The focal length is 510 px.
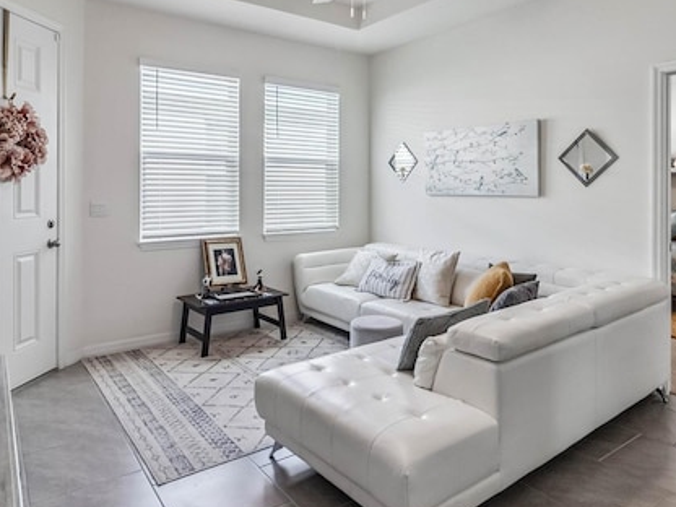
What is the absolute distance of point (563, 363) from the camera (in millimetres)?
2352

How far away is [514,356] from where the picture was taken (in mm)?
2089

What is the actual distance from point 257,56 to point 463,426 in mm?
4042

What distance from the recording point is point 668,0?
323 centimetres

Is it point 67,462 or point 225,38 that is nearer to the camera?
point 67,462

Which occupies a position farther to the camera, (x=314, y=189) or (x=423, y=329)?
(x=314, y=189)

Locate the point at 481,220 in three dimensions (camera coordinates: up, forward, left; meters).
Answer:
(0.31, 4.60, -1.30)

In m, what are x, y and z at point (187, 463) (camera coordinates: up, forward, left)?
(-1.05, 2.61, 0.75)

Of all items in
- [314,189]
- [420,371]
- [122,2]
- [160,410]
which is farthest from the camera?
[314,189]

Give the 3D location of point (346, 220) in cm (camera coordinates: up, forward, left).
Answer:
(38, 570, -10)

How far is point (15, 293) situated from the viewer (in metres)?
3.47

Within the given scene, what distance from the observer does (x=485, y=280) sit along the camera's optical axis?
3.46 metres

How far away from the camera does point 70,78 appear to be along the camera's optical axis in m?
3.81

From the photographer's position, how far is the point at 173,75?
441cm

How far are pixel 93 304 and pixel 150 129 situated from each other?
1554 mm

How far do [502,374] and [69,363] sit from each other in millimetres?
3366

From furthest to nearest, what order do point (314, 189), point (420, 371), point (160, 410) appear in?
point (314, 189)
point (160, 410)
point (420, 371)

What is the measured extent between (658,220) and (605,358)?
4.32ft

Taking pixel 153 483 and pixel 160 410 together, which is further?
pixel 160 410

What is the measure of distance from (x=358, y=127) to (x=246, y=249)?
1.92 meters

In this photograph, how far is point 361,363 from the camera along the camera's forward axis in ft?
8.65

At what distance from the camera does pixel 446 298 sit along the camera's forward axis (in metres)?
4.19

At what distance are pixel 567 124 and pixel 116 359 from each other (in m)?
3.99
